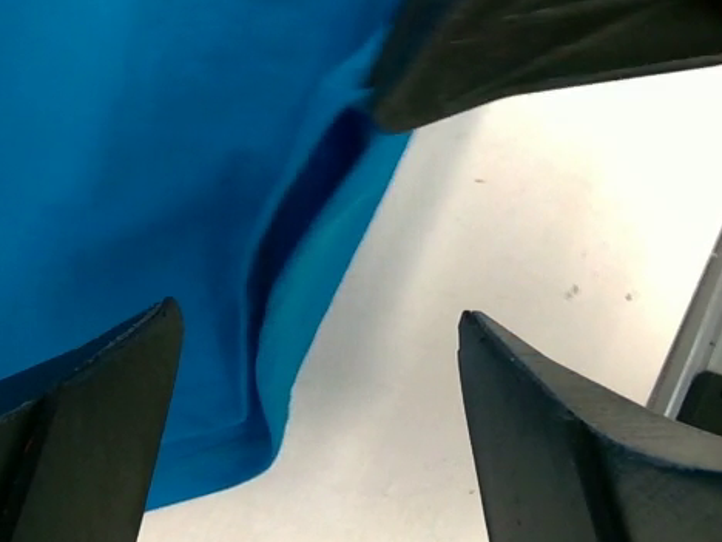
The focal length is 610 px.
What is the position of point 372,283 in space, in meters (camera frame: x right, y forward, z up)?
(0.005, 0.286, -0.006)

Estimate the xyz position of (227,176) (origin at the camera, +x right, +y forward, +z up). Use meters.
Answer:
(-0.057, 0.255, 0.040)

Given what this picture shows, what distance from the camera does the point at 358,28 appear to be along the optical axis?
0.876ft

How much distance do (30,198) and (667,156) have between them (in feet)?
1.075

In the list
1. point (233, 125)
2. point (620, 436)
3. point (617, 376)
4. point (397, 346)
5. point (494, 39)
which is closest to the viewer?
point (620, 436)

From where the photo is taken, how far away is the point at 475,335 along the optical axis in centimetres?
13.6

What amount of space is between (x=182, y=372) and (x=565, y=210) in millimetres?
211

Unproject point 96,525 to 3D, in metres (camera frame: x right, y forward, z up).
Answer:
(-0.045, 0.101, -0.043)

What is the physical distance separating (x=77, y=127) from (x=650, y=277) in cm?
30.8

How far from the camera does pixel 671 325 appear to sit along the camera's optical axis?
0.361 meters

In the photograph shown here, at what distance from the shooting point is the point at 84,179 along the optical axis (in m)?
0.234

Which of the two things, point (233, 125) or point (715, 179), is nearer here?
point (233, 125)

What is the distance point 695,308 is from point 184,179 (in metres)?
0.304

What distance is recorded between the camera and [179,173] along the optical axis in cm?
24.7

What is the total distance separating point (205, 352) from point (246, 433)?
0.138 ft

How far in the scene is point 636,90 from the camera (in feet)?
1.092

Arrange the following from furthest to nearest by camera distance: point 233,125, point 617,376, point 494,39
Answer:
point 617,376, point 233,125, point 494,39

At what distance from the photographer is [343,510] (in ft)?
0.964

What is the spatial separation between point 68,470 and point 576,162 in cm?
29.5

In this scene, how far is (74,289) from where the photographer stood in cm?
23.8

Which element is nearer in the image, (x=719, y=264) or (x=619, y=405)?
(x=619, y=405)

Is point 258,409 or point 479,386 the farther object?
point 258,409

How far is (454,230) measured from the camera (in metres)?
0.299
